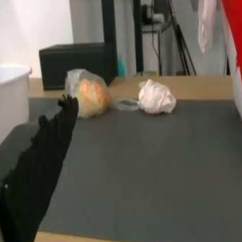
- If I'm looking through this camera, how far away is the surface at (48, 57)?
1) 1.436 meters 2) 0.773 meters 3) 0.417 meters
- 2
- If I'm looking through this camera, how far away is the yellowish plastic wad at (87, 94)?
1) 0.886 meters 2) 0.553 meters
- 2
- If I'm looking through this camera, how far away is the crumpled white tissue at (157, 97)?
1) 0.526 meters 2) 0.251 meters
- 1
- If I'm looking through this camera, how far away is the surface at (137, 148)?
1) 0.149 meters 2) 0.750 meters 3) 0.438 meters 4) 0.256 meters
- 3
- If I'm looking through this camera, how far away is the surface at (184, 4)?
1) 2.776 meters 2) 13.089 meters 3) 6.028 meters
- 1
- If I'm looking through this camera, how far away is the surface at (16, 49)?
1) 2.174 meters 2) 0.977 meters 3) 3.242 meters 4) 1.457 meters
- 2
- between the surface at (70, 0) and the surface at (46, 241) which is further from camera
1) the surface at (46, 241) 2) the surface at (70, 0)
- 2
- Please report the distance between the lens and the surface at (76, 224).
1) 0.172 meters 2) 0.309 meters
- 2
